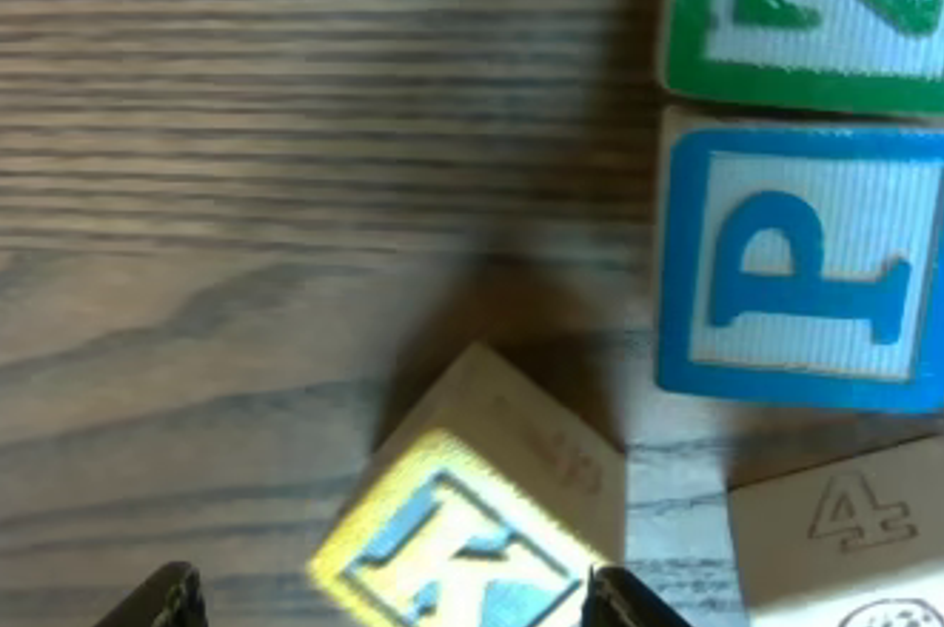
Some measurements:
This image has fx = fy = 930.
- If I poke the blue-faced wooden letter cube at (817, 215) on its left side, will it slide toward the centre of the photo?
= no
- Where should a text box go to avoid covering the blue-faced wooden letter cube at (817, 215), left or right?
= left
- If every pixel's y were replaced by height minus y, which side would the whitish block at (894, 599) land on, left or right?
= right
